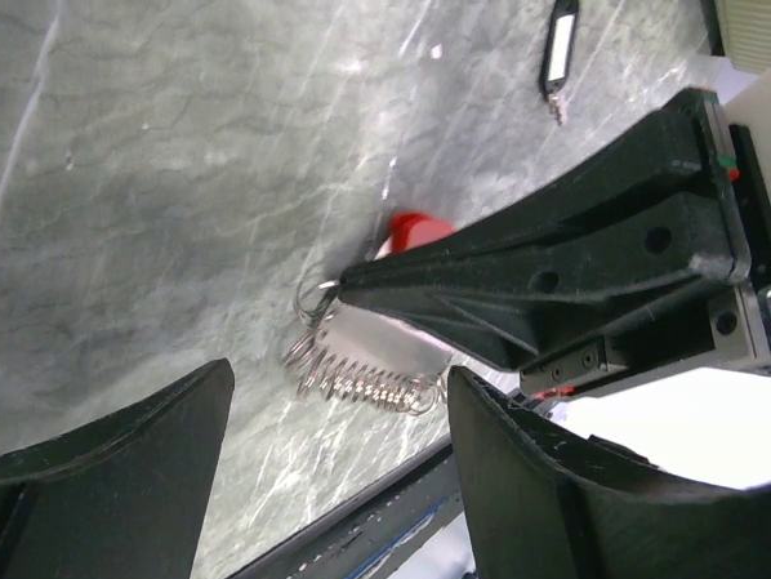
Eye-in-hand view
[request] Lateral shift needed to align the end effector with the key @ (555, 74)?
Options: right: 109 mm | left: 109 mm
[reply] right: 109 mm
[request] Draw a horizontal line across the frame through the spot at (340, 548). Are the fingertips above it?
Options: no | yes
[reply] yes
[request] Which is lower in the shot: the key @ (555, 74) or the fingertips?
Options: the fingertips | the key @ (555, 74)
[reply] the fingertips
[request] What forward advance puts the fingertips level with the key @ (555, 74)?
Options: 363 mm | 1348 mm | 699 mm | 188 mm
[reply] 188 mm
